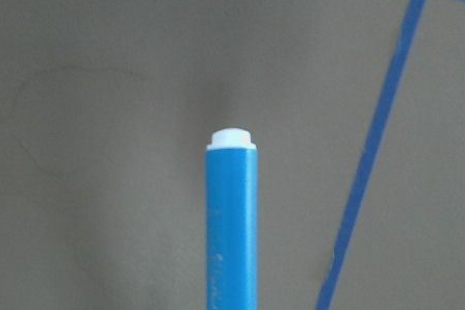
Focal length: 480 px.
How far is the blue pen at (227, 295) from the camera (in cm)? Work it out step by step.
True size ≈ 1.7 cm
Edge pixels: (207, 295), (256, 295)
Size in pixels = 256 - 207 = 49 px
Depth = focal length * true size / size in pixels = 480 * 1.7 / 49 = 16.7 cm
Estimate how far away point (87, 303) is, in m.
0.328
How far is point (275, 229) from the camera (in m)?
0.323
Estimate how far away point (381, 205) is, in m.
0.324
